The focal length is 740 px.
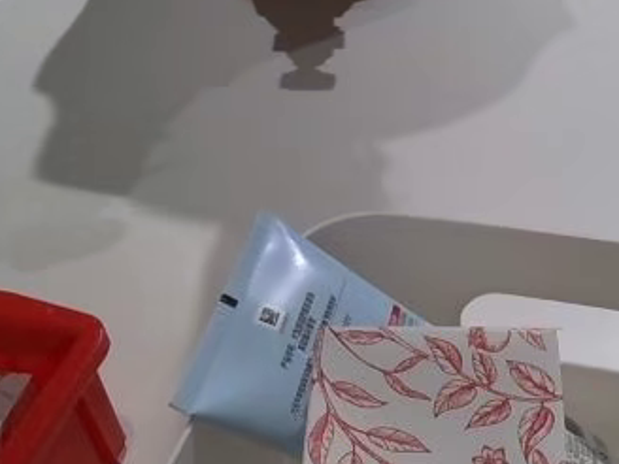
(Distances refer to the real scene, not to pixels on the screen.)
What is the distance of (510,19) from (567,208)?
0.794ft

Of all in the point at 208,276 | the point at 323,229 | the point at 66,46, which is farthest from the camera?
the point at 66,46

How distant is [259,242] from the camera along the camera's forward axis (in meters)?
0.242

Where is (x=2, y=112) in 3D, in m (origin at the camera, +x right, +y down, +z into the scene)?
(-0.231, -0.089, 0.597)

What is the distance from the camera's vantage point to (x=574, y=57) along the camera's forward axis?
578mm

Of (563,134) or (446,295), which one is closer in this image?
(446,295)

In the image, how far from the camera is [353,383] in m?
0.153

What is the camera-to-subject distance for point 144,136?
21.84 inches

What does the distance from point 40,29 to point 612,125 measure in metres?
0.492

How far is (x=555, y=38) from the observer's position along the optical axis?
60.1 centimetres

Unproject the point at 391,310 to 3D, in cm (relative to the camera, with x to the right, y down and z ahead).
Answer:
(2.8, 2.7, 24.9)

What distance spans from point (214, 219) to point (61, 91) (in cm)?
21.5

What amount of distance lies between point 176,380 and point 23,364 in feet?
0.279

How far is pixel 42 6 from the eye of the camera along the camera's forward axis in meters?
0.724

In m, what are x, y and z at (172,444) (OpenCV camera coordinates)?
(-0.064, 0.101, 0.351)

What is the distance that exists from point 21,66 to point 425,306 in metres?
0.482

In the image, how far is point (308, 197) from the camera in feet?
1.593

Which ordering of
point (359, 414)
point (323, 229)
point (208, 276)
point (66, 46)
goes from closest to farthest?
point (359, 414)
point (323, 229)
point (208, 276)
point (66, 46)

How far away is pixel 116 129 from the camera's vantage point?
0.565m

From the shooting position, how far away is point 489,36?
0.614 meters

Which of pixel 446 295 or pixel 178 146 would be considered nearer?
pixel 446 295

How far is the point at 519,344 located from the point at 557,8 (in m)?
0.554

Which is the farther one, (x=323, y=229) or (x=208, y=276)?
(x=208, y=276)
